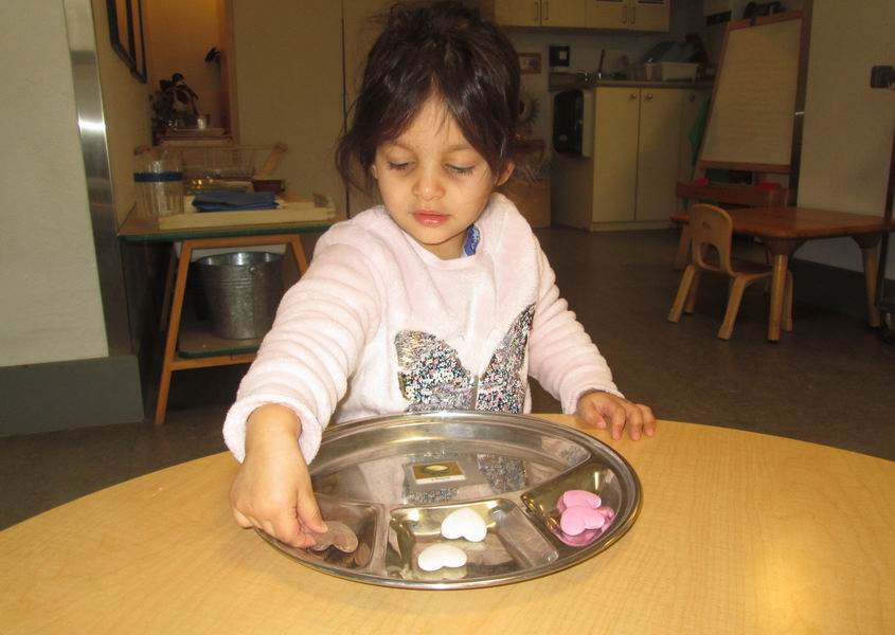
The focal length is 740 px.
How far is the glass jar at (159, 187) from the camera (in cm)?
223.4
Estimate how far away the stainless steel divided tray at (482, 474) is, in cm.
59.9
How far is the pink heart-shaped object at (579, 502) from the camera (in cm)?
57.3
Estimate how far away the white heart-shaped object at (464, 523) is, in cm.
53.5
